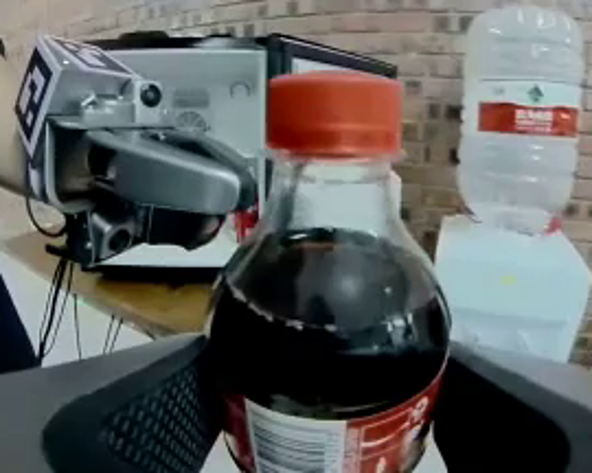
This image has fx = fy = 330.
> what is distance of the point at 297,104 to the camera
0.061 m
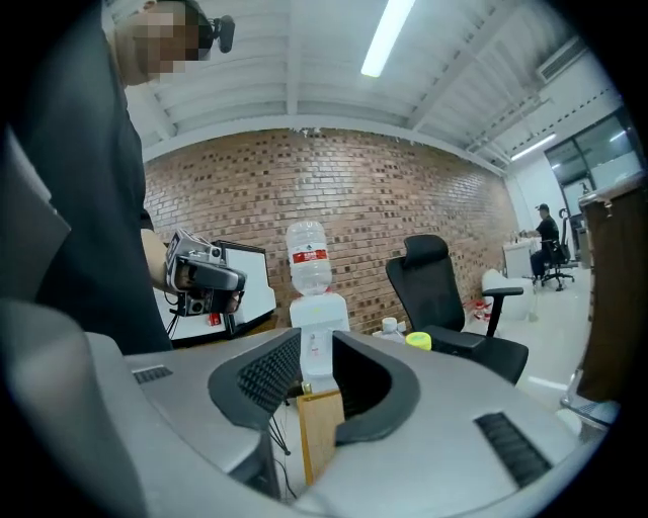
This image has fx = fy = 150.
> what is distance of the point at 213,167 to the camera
1.079 m
